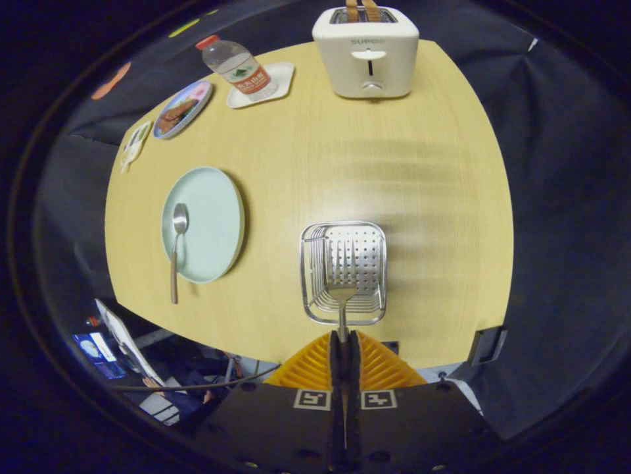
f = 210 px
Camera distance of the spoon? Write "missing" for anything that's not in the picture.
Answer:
33.7 centimeters.
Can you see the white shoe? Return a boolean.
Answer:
False
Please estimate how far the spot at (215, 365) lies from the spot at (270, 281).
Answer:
127.7 centimeters.
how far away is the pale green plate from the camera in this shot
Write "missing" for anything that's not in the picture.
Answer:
33.0 centimeters.
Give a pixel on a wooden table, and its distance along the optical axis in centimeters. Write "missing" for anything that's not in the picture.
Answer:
(435, 197), 24.3 centimeters
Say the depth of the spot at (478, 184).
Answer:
22.5 centimeters.
